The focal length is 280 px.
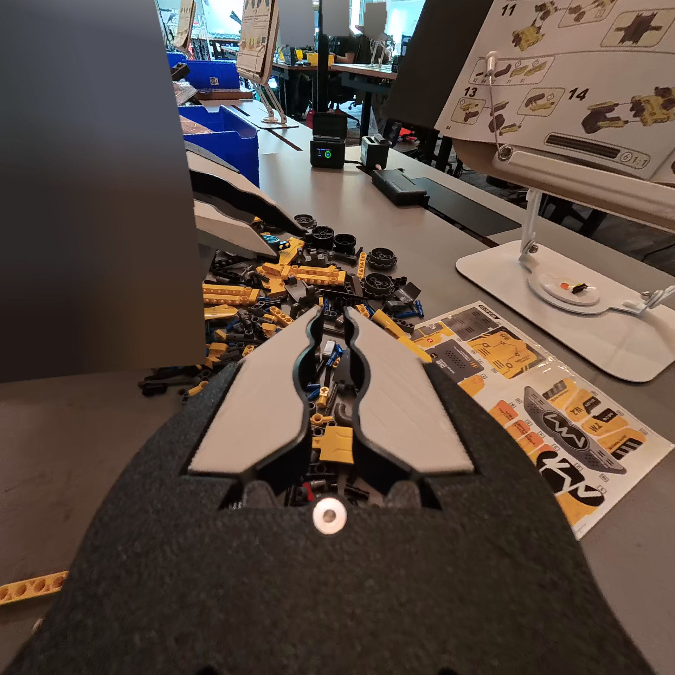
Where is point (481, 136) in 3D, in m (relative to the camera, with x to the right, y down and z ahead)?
(0.133, -0.186, 0.262)

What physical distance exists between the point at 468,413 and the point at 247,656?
0.066 m

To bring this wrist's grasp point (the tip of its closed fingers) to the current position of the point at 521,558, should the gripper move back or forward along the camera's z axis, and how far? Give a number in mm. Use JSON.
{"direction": "back", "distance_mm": 103}

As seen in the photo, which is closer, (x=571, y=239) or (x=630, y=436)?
(x=630, y=436)

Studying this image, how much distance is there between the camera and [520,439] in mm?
214

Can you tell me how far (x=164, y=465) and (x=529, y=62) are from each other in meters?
0.363

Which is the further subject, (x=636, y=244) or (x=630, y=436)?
(x=636, y=244)

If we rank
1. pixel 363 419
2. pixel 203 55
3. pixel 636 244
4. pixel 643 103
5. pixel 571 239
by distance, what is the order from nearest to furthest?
pixel 363 419, pixel 643 103, pixel 571 239, pixel 636 244, pixel 203 55

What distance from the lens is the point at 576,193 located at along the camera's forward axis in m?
0.222

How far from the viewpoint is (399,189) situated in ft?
1.650

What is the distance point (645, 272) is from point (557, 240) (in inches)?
4.54

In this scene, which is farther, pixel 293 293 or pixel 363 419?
pixel 293 293

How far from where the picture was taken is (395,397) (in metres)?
0.083

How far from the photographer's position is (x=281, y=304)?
1.011 feet

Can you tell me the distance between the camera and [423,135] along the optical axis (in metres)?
2.329

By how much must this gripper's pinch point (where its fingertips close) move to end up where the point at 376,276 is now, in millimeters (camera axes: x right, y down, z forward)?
(45, -57, 179)

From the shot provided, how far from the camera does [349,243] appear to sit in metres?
0.367

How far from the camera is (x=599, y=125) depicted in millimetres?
204

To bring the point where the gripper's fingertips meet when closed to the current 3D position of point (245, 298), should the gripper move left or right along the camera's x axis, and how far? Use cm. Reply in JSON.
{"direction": "left", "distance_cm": 9.8}

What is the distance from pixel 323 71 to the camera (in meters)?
1.325

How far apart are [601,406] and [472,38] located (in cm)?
35.1

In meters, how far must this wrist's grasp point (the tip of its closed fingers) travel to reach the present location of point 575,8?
0.296

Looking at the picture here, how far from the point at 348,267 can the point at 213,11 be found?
6424mm

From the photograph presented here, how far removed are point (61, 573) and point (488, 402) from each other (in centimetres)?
28.9

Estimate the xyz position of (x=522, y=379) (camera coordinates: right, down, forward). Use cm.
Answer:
(16.6, 3.7, 25.4)

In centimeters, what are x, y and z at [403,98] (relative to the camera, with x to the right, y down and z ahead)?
(7.4, -26.8, 31.7)

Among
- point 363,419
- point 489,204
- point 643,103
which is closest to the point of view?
point 363,419
